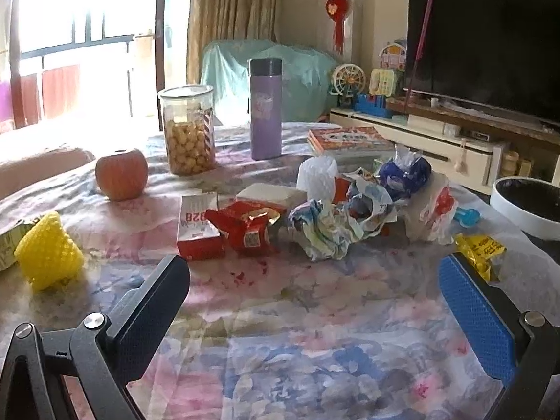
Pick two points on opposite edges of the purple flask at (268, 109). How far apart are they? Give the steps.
Actual span ~ 6.2 cm
Endpoints: (248, 109), (281, 109)
Span in the image = 281 - 248 = 33 px
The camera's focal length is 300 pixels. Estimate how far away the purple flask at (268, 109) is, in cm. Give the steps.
Distance = focal length * actual span / span in the image = 300 * 6.2 / 33 = 56.4 cm
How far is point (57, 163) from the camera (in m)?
0.98
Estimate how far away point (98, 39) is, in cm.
252.3
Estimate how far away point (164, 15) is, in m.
2.01
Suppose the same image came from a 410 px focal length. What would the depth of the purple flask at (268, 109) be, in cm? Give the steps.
Distance = focal length * actual span / span in the image = 410 * 6.2 / 33 = 77.0 cm
